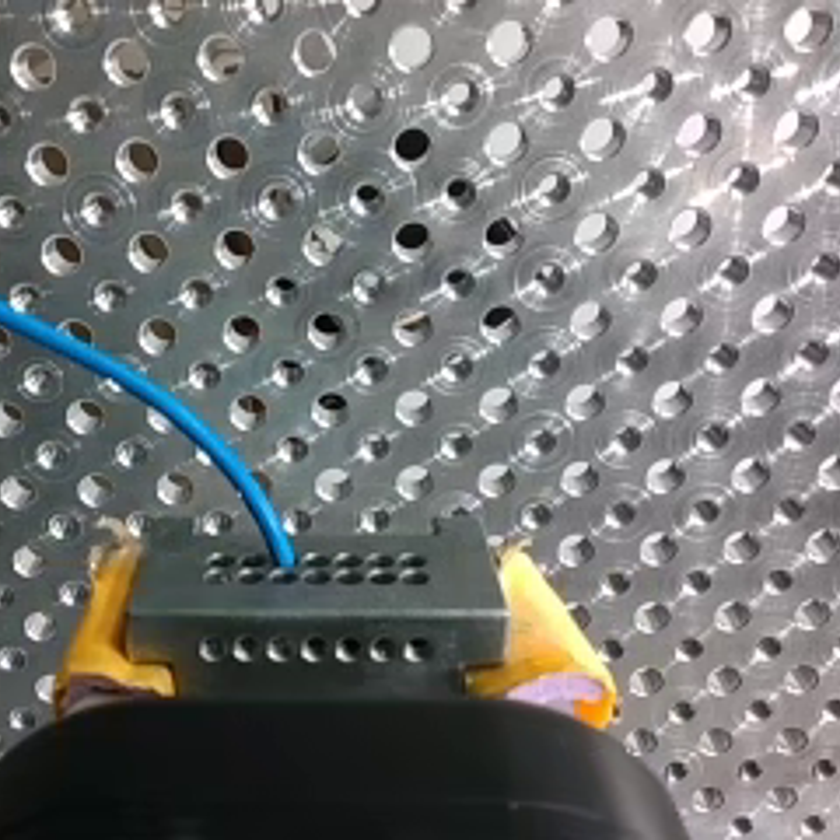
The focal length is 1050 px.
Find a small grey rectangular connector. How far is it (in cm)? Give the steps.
Location: (369, 621)
Edge pixels: (131, 607), (505, 607)
Size in pixels = 505 - 131 = 374 px
True size ≈ 4.3 cm
Depth = focal length · true size / size in pixels = 1050 · 4.3 / 374 = 12.1 cm
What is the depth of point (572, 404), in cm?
25.2
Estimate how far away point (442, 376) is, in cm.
25.0
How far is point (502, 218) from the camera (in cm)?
23.5
